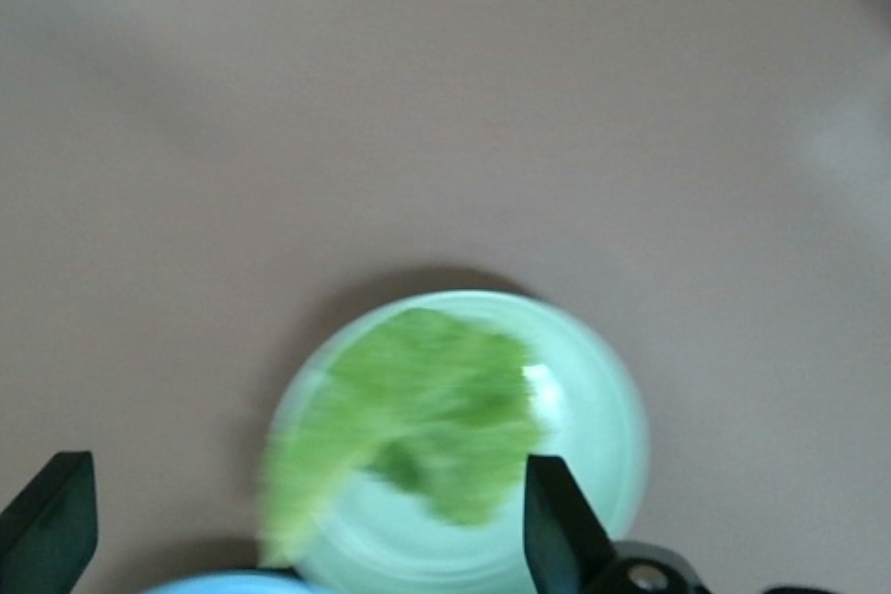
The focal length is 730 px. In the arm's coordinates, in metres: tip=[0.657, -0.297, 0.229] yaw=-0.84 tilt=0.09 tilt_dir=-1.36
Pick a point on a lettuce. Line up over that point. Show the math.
Lettuce: at (422, 408)
Where the gripper would land: (301, 279)
Offset right in the image ≈ 0.060 m
Offset up in the image ≈ -0.066 m
Image right, in the arm's axes = (cos(yaw), sin(yaw)) = (cos(-0.84), sin(-0.84)) = (0.667, -0.745)
Image up, in the arm's axes = (-sin(yaw), cos(yaw)) = (0.745, 0.667)
Move = offset right × image right + offset up × image up = 0.060 × (0.667, -0.745) + (-0.066) × (0.745, 0.667) = (-0.009, -0.089) m
Target = tip + move = (0.657, -0.297) + (-0.009, -0.089) = (0.648, -0.386) m
Distance to move = √((-0.009)² + (-0.089)²) = 0.089 m
Lined up to begin with (within 0.02 m)? 0.089 ≥ 0.02, so no
